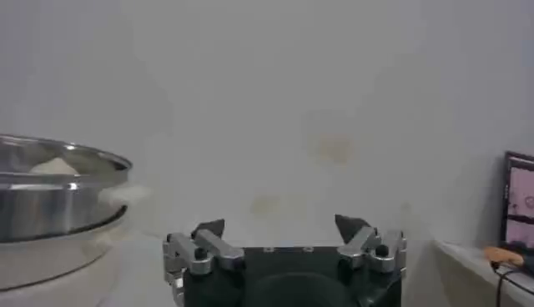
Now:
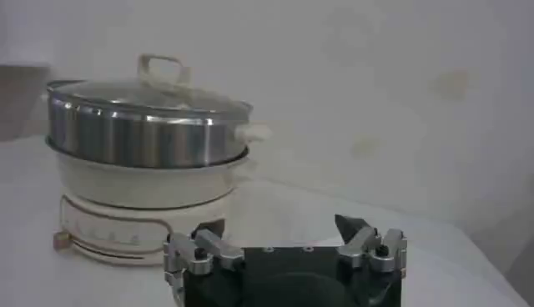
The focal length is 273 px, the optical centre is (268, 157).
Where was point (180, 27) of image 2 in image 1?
[87, 76]
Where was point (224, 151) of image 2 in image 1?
[88, 217]
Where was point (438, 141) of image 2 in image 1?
[332, 198]
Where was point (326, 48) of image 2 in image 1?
[232, 109]
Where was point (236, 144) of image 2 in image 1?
[110, 208]
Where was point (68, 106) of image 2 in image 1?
out of view
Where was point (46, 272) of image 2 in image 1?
out of view
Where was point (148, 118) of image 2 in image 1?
out of view
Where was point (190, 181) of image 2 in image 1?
[41, 253]
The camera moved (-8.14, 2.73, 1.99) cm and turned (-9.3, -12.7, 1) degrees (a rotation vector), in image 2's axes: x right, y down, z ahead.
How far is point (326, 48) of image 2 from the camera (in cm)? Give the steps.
In image 1: (232, 109)
Lens distortion: small
Without the rotation = (232, 109) rotated by (9.3, 12.7, -1) degrees = (291, 62)
Parallax in x = 291 - 326 = -35 px
Pixels from centre = 291 - 268 = 23 px
Depth = (focal length × move right - pixels from centre × move ahead) / parallax = (273 × (-8.14) - 23 × 1.99) / (-35) = (-2222.22 - 45.77) / (-35) = -2267.99 / (-35) = 64.8 cm
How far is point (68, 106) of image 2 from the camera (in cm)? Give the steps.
In image 1: out of view, so can't triangulate
Depth by eye ≈ 30.4 cm
